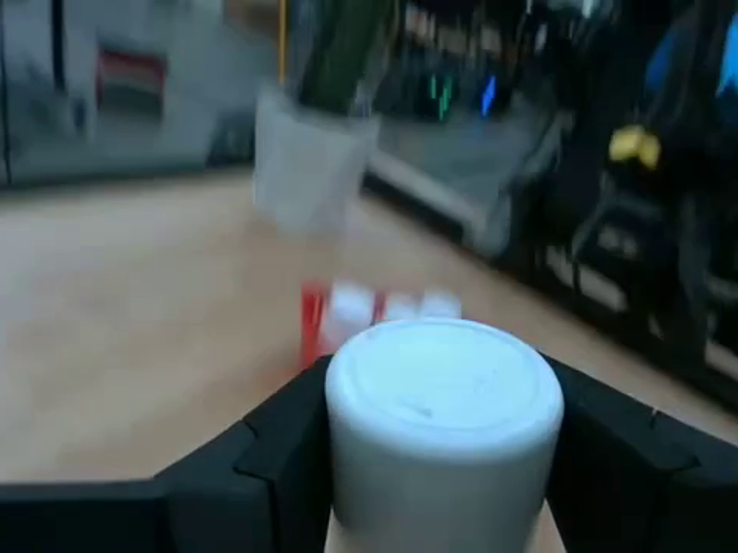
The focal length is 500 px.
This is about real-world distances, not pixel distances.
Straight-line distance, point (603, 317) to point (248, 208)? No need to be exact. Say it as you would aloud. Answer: eighteen inches
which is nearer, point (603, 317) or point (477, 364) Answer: point (477, 364)
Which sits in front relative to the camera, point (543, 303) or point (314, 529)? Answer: point (314, 529)
